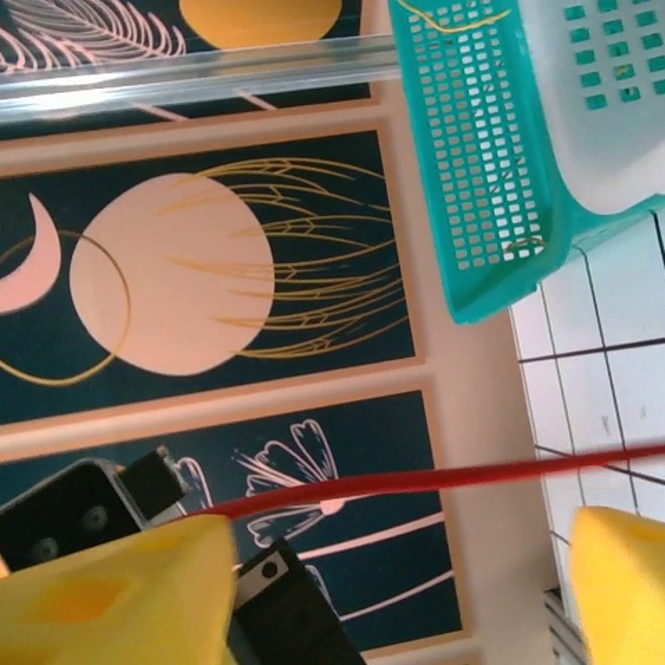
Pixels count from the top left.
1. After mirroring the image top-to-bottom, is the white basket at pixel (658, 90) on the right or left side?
right
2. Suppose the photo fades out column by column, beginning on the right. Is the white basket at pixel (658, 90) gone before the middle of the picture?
yes
